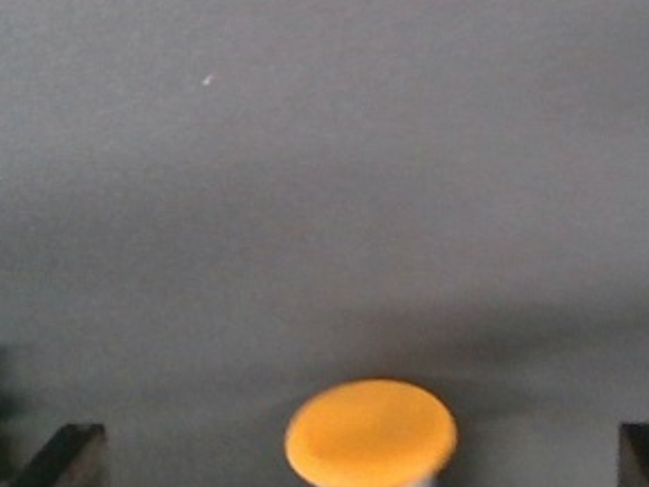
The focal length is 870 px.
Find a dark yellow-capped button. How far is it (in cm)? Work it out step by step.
Pixel: (369, 438)
Opposite edges: (286, 438), (454, 438)
Apparent size = 454 - 286 = 168 px
Physical size ≈ 4.0 cm
Depth = focal length · physical size / apparent size = 870 · 4.0 / 168 = 20.7 cm
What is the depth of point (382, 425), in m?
0.208
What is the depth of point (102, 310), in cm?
22.4
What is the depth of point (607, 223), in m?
0.211
